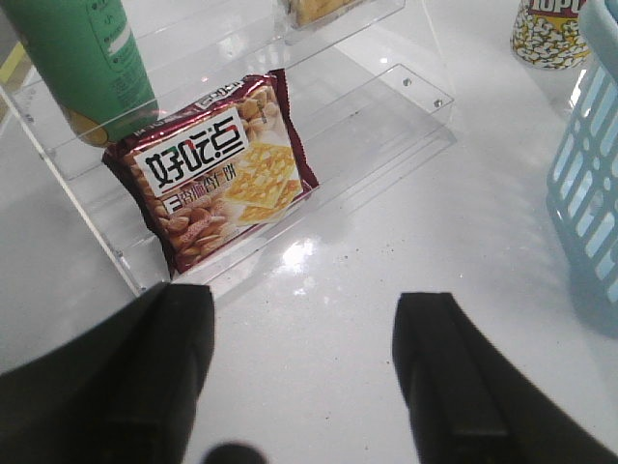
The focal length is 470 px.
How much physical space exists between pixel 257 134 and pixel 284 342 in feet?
0.527

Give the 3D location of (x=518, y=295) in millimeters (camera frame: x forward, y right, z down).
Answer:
(382, 167, 68)

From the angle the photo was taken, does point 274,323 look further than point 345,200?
No

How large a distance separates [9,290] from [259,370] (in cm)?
22.3

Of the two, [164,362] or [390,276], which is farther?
[390,276]

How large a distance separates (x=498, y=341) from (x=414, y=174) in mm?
171

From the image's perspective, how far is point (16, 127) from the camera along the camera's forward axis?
1.679 feet

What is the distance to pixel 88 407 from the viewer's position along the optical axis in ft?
0.236

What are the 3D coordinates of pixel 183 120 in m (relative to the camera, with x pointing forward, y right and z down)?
(0.333, -0.088, -0.063)

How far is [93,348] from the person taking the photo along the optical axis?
0.083 metres

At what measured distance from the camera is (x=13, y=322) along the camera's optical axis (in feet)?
1.245

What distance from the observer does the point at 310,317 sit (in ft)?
1.233

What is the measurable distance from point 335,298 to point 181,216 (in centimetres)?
13.8

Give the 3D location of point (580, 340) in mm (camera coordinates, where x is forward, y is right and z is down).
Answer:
(359, 204, 98)

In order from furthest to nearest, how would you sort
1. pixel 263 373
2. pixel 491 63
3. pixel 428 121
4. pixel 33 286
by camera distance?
pixel 491 63
pixel 428 121
pixel 33 286
pixel 263 373

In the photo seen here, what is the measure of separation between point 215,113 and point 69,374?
10.96 inches

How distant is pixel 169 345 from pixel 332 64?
1.687 ft

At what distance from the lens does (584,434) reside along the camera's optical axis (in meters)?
0.070

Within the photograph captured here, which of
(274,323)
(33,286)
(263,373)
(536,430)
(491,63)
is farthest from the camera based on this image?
(491,63)

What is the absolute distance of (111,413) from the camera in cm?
7.6

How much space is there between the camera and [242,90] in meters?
0.348

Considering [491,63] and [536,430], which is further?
[491,63]

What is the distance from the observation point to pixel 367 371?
0.350m
